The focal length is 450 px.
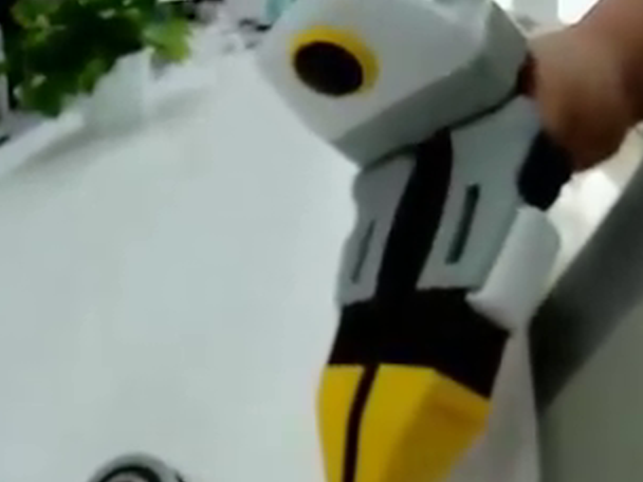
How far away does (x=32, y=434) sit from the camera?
17.6 cm

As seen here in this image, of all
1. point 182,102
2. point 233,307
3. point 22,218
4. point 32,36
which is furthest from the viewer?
point 182,102

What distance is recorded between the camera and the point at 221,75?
3.562 ft

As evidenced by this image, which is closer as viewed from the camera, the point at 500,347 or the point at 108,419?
the point at 500,347

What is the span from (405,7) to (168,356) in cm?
18.9

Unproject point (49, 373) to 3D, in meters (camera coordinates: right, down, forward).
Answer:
(-0.155, 0.065, 0.214)

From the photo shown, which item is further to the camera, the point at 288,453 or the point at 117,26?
the point at 117,26

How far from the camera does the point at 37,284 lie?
30.2cm

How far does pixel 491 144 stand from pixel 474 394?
72 mm

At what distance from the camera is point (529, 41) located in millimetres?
159

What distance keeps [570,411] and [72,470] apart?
241mm

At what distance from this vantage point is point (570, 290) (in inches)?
8.57

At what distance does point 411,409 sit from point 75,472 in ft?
0.504

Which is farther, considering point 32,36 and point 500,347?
point 32,36

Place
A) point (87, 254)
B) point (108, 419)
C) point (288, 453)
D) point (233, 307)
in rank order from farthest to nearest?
point (87, 254)
point (233, 307)
point (108, 419)
point (288, 453)

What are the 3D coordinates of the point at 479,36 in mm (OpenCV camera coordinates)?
(43, -61, 115)

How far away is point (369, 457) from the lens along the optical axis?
0.105m

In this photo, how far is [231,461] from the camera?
15.8 cm

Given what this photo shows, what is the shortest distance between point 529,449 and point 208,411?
138 millimetres

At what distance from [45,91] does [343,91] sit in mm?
723

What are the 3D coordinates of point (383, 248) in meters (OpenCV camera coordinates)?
(0.020, 0.002, 0.148)

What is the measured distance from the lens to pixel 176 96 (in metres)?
0.909

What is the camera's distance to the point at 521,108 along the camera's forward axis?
0.122 m
